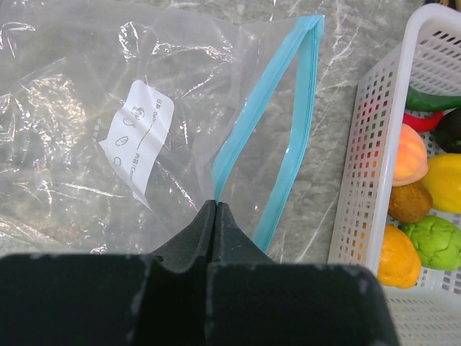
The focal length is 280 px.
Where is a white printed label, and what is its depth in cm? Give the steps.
Location: (133, 143)
Edges: (107, 134), (160, 148)
Size in the image = sqrt((160 - 107)^2 + (148 - 134)^2) = 55 px
Physical size: about 5.2 cm
Depth = focal length * physical size / size in the image = 280 * 5.2 / 55 = 26.5 cm
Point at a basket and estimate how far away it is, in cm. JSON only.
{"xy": [425, 61], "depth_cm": 32.6}
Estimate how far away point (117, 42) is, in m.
0.28
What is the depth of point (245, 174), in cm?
32.0
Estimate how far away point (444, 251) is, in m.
0.32
